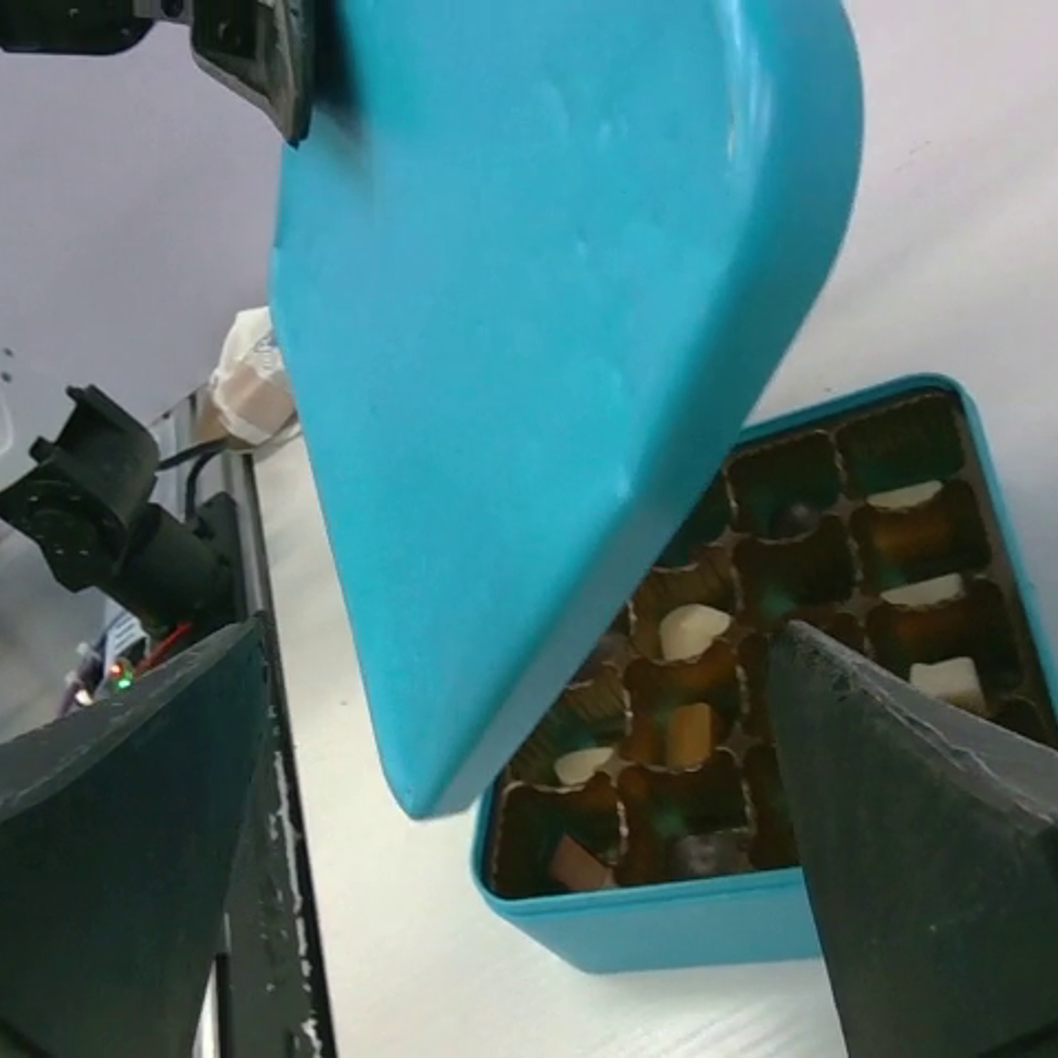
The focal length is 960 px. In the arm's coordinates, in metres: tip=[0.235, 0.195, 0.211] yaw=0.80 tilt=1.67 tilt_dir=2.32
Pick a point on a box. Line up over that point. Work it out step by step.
Box: pixel (843, 534)
Spot straight below the gripper: (519, 645)
Offset right in the image ≈ 0.042 m
Offset up in the image ≈ 0.146 m
Image right, in the arm's axes = (cos(yaw), sin(yaw)) = (cos(0.80), sin(0.80)) = (0.697, 0.717)
Image up, in the arm's axes = (-sin(yaw), cos(yaw)) = (-0.717, 0.697)
Move = offset right * image right + offset up * image up = 0.042 * (0.697, 0.717) + 0.146 * (-0.717, 0.697) = (-0.075, 0.132) m
Target = tip + move = (0.235, 0.195) + (-0.075, 0.132) = (0.160, 0.327) m
Distance to move = sqrt((-0.075)^2 + 0.132^2) = 0.152 m
Lined up already (within 0.02 m)? 0.152 >= 0.02, so no
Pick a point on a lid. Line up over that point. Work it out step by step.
Lid: pixel (571, 170)
Spot straight below the gripper: (519, 645)
Offset right in the image ≈ 0.037 m
Offset up in the image ≈ 0.029 m
Image right, in the arm's axes = (cos(yaw), sin(yaw)) = (cos(0.80), sin(0.80)) = (0.697, 0.717)
Image up, in the arm's axes = (-sin(yaw), cos(yaw)) = (-0.717, 0.697)
Move = offset right * image right + offset up * image up = 0.037 * (0.697, 0.717) + 0.029 * (-0.717, 0.697) = (0.005, 0.047) m
Target = tip + move = (0.235, 0.195) + (0.005, 0.047) = (0.240, 0.242) m
Distance to move = sqrt(0.005^2 + 0.047^2) = 0.047 m
Lined up already (within 0.02 m)? 0.047 >= 0.02, so no
